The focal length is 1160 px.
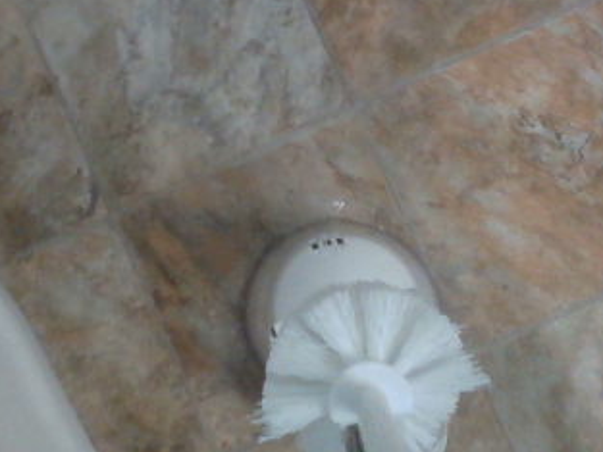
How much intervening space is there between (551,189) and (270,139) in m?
0.205

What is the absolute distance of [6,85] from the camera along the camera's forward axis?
0.870 meters

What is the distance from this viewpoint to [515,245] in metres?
0.847

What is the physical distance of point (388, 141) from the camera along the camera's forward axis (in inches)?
33.76

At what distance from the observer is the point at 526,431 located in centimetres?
83.7

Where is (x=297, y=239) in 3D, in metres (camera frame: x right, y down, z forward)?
(-0.003, 0.010, 0.827)

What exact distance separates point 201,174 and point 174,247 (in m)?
0.058

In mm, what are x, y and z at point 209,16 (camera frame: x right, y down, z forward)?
(-69, -157, 871)

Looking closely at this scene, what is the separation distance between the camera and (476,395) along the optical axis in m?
0.842

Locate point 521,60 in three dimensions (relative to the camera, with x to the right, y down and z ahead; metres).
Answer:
(0.158, -0.120, 0.859)

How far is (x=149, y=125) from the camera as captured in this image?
866mm

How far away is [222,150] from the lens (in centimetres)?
86.3

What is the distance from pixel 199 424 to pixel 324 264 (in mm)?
226

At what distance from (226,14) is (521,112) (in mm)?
227

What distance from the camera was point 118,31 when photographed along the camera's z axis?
87.2 cm

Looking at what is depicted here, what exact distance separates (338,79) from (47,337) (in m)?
0.287

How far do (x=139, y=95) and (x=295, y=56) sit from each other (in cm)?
12.0

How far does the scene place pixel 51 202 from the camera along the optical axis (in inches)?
33.97
